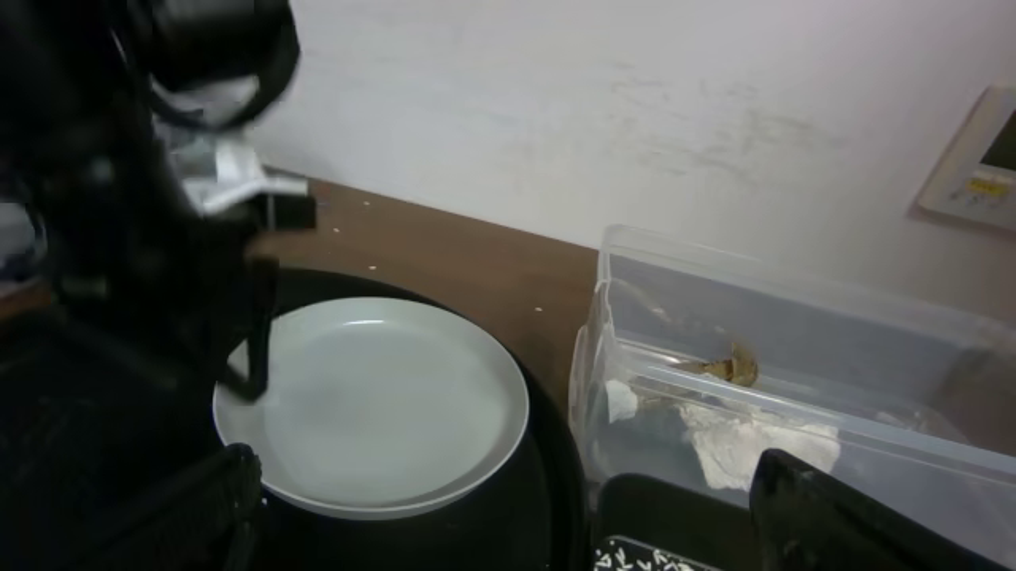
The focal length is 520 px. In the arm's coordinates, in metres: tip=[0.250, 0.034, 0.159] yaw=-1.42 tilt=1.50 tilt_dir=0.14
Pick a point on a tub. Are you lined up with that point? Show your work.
Tub: pixel (826, 343)
Where the gripper would land, going straight down: below the picture
Error right in the picture ≈ 0.299 m
Error up in the picture ≈ 0.293 m
Picture right, in the arm's axes = (cos(yaw), sin(yaw)) = (cos(-1.42), sin(-1.42)) = (0.150, -0.989)
Picture up, in the arm's axes = (-sin(yaw), cos(yaw)) = (0.989, 0.150)
Move = error right × picture right + error up × picture up = 0.299 × (0.150, -0.989) + 0.293 × (0.989, 0.150) = (0.335, -0.252) m
Goal = tip + move = (0.250, 0.034) + (0.335, -0.252) = (0.585, -0.218) m
Length of the move = √(0.335² + (-0.252)²) = 0.419 m
Lined up (within 0.02 m)? 0.419 ≥ 0.02, so no
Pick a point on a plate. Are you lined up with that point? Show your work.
Plate: pixel (373, 403)
Where the gripper would land, going straight down: below the picture
Error right in the picture ≈ -0.055 m
Error up in the picture ≈ 0.187 m
Picture right, in the arm's axes = (cos(yaw), sin(yaw)) = (cos(-1.42), sin(-1.42)) = (0.150, -0.989)
Picture up, in the arm's axes = (-sin(yaw), cos(yaw)) = (0.989, 0.150)
Move = error right × picture right + error up × picture up = -0.055 × (0.150, -0.989) + 0.187 × (0.989, 0.150) = (0.177, 0.082) m
Goal = tip + move = (0.250, 0.034) + (0.177, 0.082) = (0.427, 0.116) m
Length of the move = √(0.177² + 0.082²) = 0.195 m
Lined up (within 0.02 m)? 0.195 ≥ 0.02, so no
